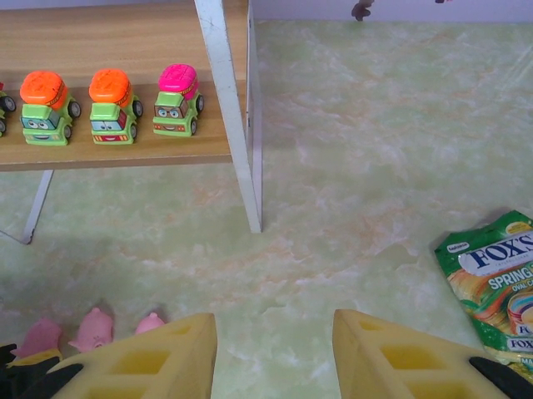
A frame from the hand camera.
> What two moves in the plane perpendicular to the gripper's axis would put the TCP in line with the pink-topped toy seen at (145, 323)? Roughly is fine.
left by 5 in / down by 7 in
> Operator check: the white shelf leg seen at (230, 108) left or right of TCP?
left
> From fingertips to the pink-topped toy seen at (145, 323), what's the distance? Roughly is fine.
roughly 11 in
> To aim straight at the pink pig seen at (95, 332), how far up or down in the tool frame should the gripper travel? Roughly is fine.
down by 7 in
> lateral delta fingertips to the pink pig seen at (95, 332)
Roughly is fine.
left by 7 in
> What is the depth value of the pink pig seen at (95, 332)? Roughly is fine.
roughly 13 in
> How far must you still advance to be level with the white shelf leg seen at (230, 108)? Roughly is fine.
roughly 5 in
